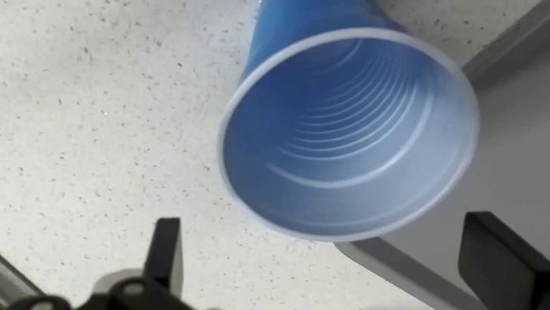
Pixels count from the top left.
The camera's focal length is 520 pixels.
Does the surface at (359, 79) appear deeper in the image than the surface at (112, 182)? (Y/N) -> N
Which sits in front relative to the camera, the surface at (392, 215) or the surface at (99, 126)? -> Comparing the surface at (392, 215) with the surface at (99, 126), the nearer to the camera is the surface at (392, 215).
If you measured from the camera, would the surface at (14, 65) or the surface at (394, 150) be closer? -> Comparing the surface at (14, 65) with the surface at (394, 150), the nearer to the camera is the surface at (394, 150).
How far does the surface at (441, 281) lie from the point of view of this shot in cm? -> Along the camera's viewing axis, the surface at (441, 281) is 41.2 cm out.
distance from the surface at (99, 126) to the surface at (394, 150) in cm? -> distance from the surface at (99, 126) to the surface at (394, 150) is roughly 18.2 cm
